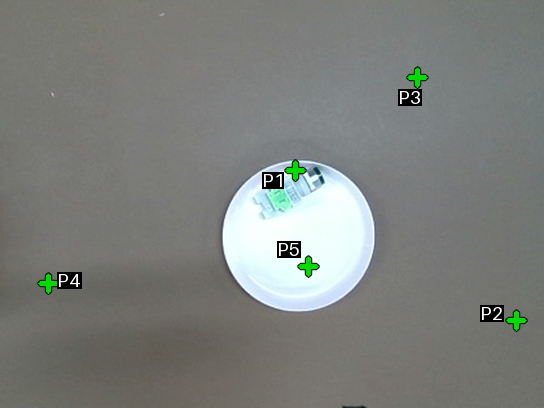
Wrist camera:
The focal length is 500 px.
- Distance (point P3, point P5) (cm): 27
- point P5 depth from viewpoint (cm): 63
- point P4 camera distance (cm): 62
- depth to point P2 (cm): 65
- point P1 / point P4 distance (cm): 35
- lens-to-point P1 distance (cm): 62
